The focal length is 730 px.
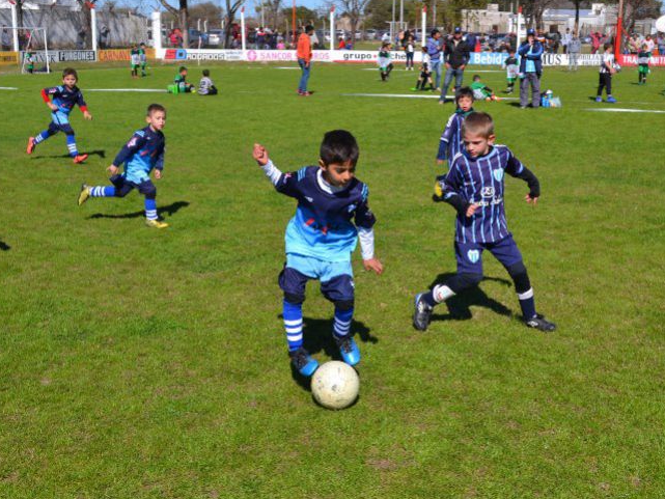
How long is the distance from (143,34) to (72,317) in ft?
239

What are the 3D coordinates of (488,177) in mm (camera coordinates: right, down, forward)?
(1378, -634, 6380)

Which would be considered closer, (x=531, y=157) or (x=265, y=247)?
(x=265, y=247)

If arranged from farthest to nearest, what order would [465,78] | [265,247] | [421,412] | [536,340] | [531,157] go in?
[465,78] → [531,157] → [265,247] → [536,340] → [421,412]

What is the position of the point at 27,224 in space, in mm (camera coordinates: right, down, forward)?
(-4370, -358, 10732)

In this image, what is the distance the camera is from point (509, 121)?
2086 cm

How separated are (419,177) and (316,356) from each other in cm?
796

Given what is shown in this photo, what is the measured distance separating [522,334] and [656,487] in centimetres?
244

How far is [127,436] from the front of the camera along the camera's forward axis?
5.02 meters

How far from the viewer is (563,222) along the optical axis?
34.2ft

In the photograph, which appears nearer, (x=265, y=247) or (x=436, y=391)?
(x=436, y=391)

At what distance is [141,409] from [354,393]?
61.0 inches

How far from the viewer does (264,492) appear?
4360 mm

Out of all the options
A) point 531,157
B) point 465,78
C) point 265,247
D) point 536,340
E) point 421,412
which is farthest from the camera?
point 465,78

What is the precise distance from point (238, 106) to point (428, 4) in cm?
5079

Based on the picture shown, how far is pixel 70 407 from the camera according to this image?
17.8ft

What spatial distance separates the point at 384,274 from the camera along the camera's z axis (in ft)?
27.5

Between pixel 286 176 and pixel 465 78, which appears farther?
pixel 465 78

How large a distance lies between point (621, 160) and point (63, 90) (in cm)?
1181

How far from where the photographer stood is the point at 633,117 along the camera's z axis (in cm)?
2134

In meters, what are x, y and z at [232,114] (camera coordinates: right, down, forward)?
(-3.08, -4.19, 22.82)

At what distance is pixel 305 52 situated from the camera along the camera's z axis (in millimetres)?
27803

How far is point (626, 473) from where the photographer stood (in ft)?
14.5
